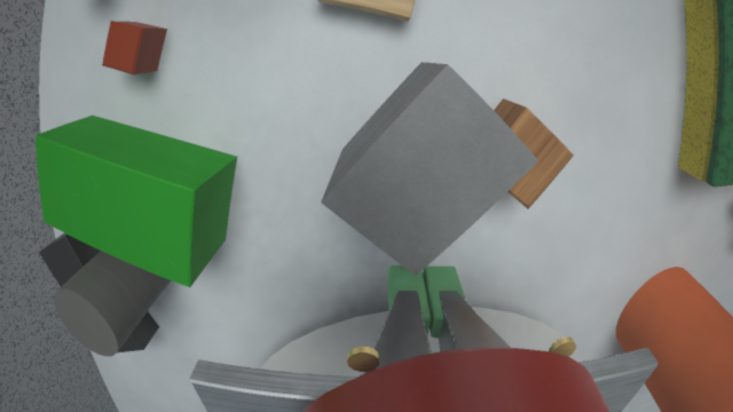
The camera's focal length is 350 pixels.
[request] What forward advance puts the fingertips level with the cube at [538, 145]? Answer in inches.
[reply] Roughly 0.8 in.
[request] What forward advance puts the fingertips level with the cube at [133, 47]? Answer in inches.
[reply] Roughly 1.3 in.
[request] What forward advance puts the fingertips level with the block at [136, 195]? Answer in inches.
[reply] Roughly 0.4 in.
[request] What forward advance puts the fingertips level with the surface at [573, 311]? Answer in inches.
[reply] Roughly 1.7 in.
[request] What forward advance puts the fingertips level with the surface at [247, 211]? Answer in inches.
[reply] Roughly 1.9 in.
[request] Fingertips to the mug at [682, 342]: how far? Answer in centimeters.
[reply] Roughly 15.5 cm.
